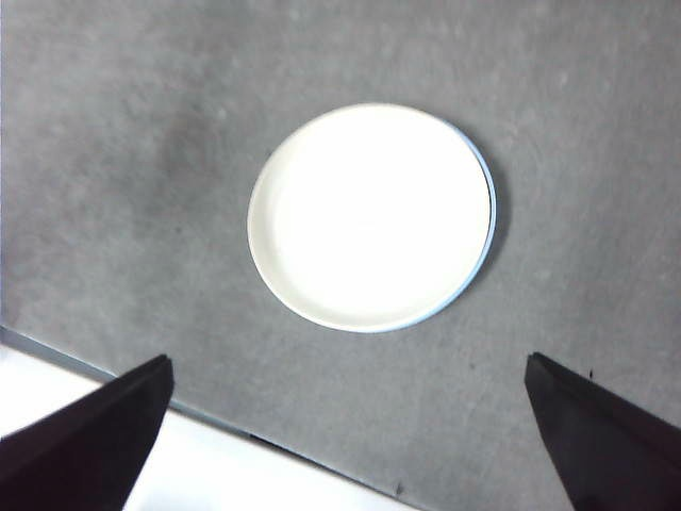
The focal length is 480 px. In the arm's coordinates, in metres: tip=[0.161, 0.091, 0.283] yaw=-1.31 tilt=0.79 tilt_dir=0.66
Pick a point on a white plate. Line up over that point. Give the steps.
White plate: pixel (372, 213)
Where the gripper would land: (476, 407)
Error right in the image ~ -0.075 m
Error up in the image ~ 0.164 m
Image right, in the arm's axes = (cos(yaw), sin(yaw)) = (cos(-1.31), sin(-1.31)) = (0.258, -0.966)
Image up, in the arm's axes = (-sin(yaw), cos(yaw)) = (0.966, 0.258)
Move = error right * image right + error up * image up = -0.075 * (0.258, -0.966) + 0.164 * (0.966, 0.258) = (0.139, 0.115) m
Target = tip + move = (0.161, 0.091) + (0.139, 0.115) = (0.300, 0.206) m
Length of the move = sqrt(0.139**2 + 0.115**2) = 0.180 m
Lined up to begin with (within 0.02 m)? 0.180 >= 0.02, so no
